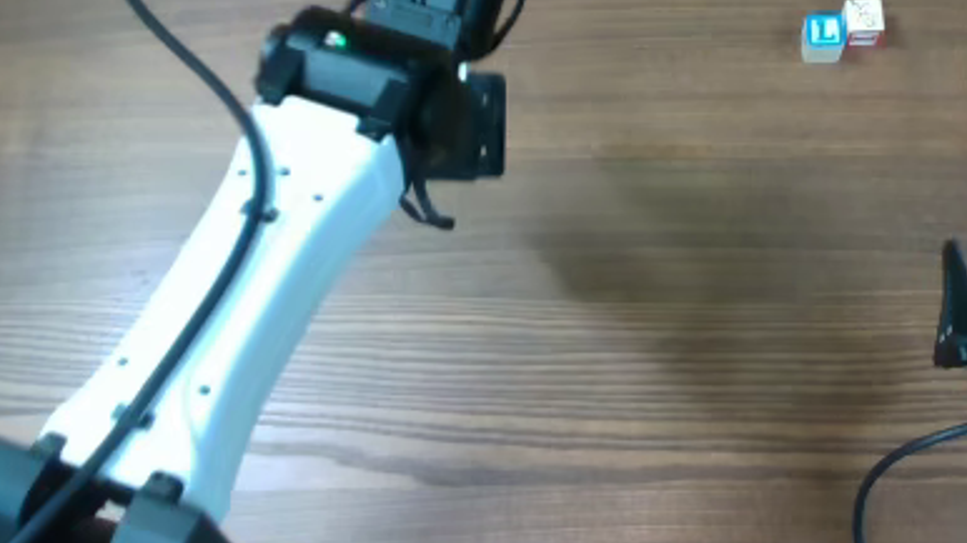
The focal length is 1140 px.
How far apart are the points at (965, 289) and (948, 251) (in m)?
0.04
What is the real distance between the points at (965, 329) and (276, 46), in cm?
42.3
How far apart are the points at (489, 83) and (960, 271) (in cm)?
31.5
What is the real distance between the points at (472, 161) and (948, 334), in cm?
32.3
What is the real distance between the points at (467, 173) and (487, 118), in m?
0.04
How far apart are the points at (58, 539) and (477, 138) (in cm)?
32.9
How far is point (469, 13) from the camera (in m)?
0.59
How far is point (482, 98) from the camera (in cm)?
69.9
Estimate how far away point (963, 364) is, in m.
0.71
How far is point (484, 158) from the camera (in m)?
0.70
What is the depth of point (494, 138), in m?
0.70
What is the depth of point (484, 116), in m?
0.70
